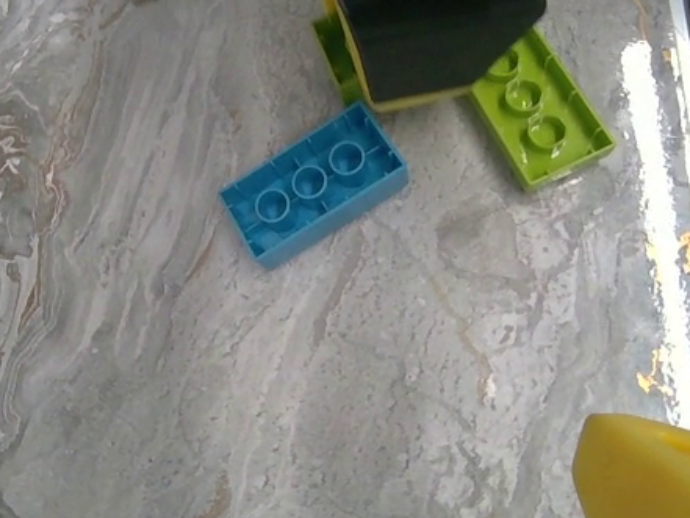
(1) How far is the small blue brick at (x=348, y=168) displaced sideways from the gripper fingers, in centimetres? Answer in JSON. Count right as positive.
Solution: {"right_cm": 3.0}
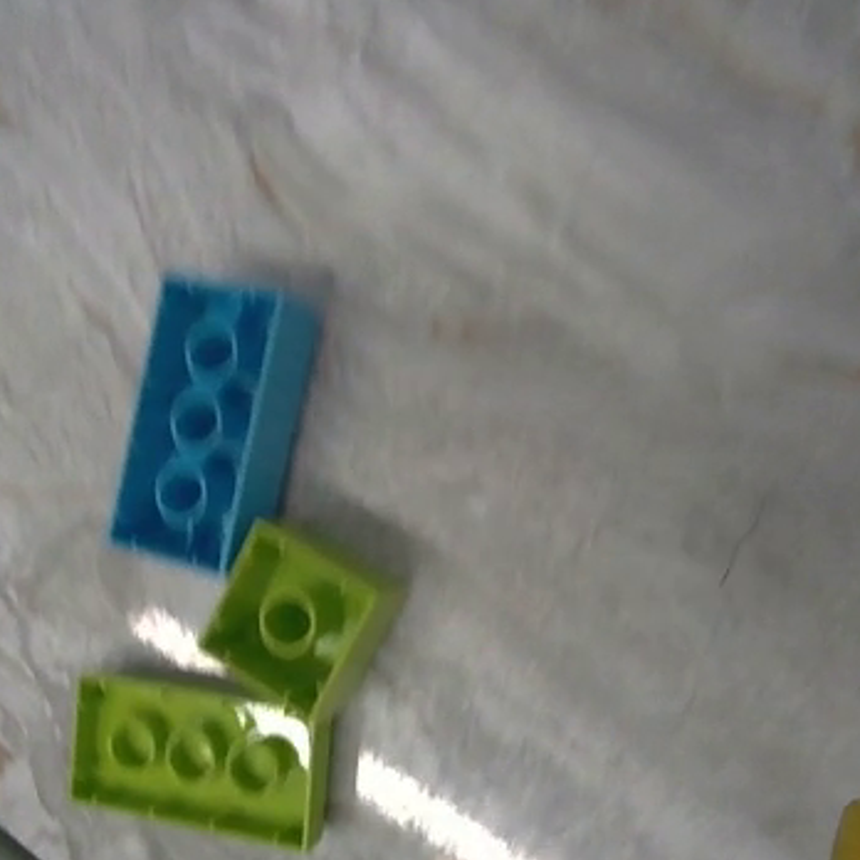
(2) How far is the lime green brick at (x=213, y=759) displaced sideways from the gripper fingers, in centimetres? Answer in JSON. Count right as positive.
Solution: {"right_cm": -3.3}
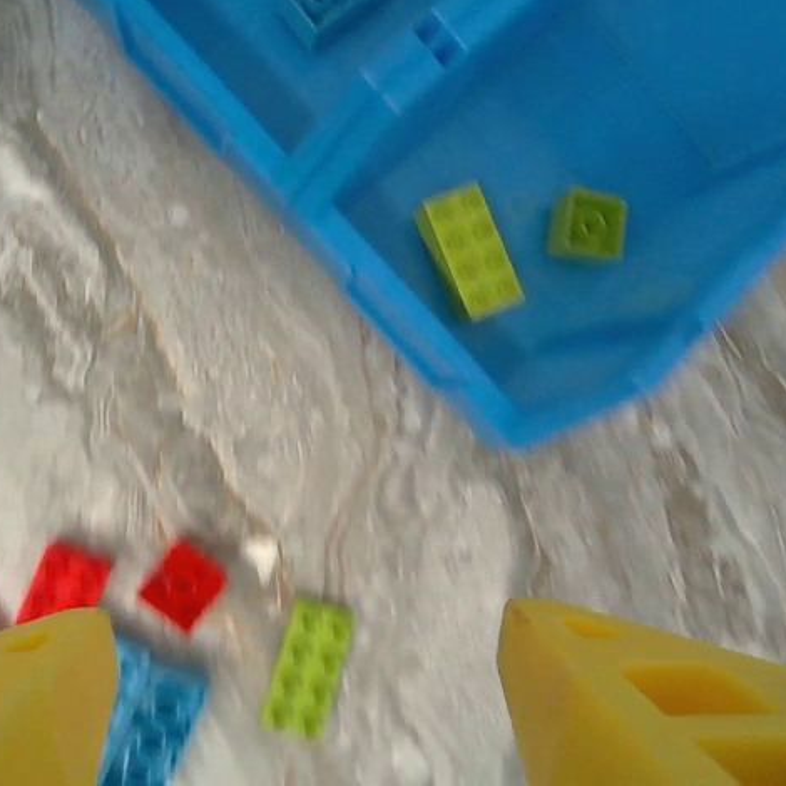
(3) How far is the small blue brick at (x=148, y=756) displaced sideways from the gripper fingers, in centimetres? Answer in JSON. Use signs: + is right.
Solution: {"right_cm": -7.1}
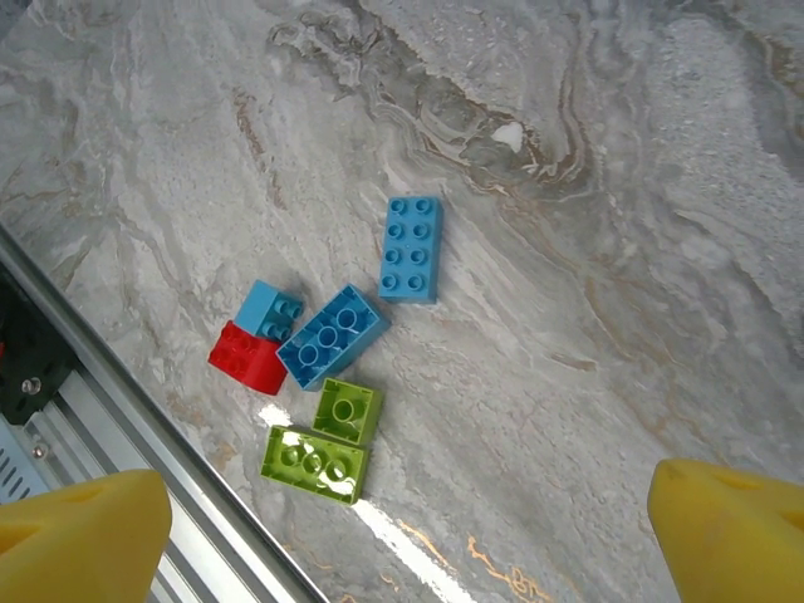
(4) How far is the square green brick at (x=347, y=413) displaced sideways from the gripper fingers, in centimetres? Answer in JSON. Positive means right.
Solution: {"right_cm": -3.4}
